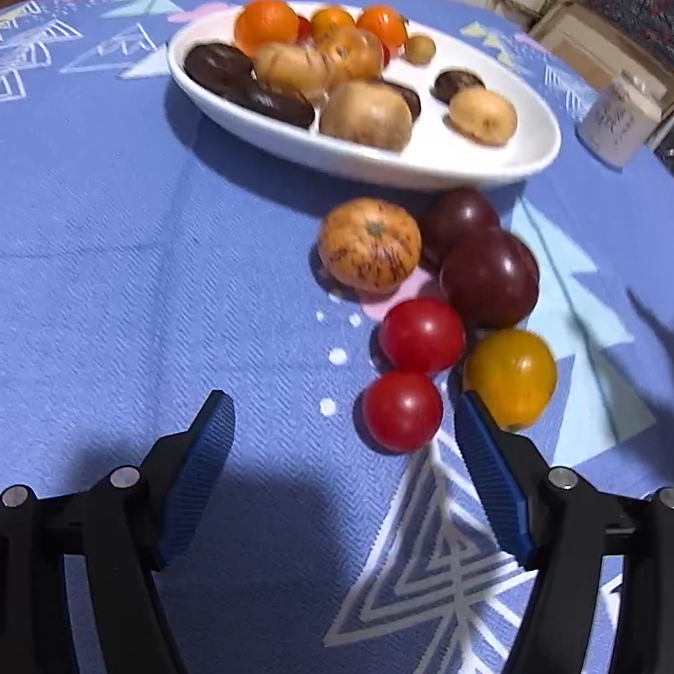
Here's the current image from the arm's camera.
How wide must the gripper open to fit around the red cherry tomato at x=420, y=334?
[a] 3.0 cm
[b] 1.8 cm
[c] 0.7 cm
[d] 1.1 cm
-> a
